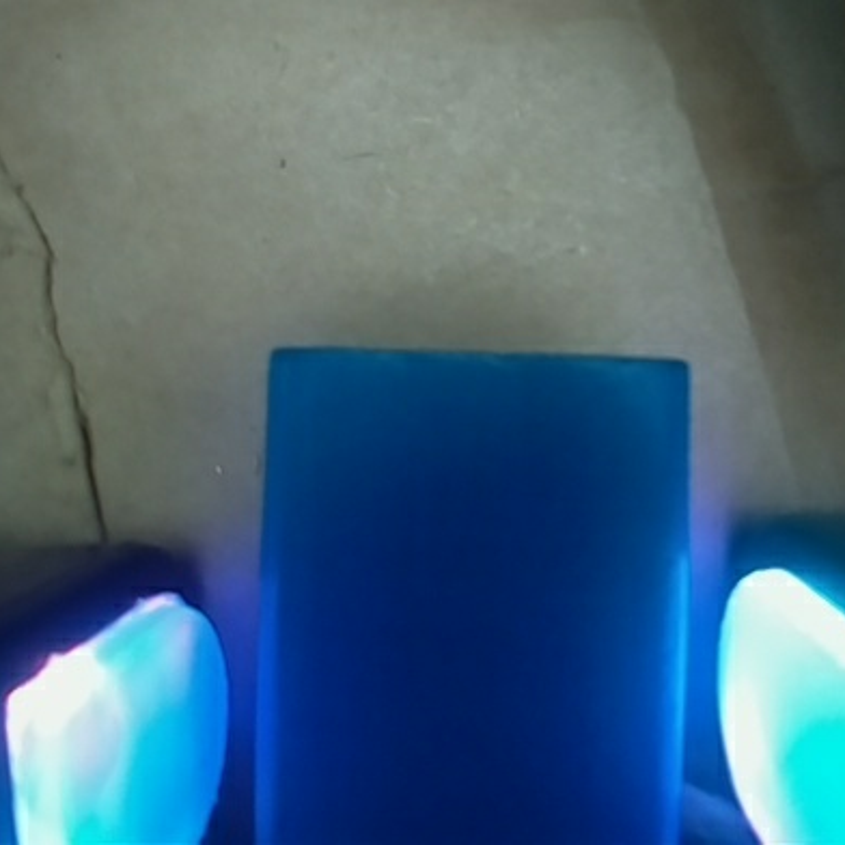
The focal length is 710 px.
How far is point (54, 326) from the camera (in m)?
0.066
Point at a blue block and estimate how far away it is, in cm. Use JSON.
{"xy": [473, 537], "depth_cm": 4.9}
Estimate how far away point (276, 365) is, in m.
0.050
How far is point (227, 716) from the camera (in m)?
0.069
